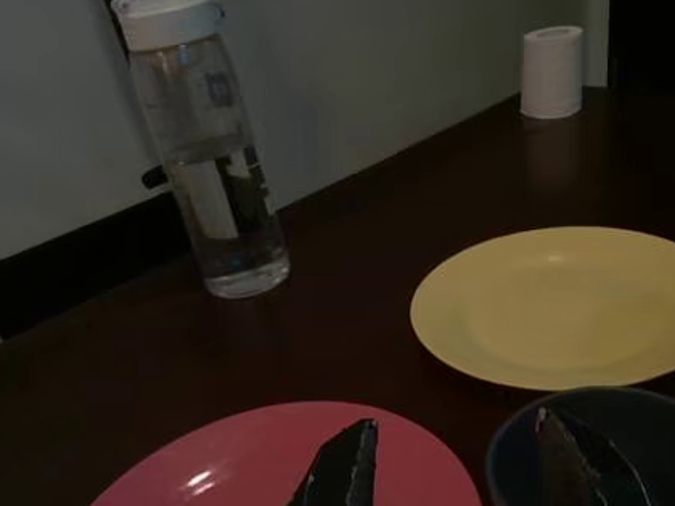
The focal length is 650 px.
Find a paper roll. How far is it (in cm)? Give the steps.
Pixel: (552, 52)
Opposite edges: (523, 72), (582, 72)
Span in the image = 582 − 523 = 59 px
Physical span ≈ 7.1 cm
Distance = focal length × physical span ÷ span in the image = 650 × 7.1 ÷ 59 = 78.2 cm
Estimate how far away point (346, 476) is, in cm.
8.7
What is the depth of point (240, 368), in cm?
43.8
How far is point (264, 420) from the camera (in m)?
0.363
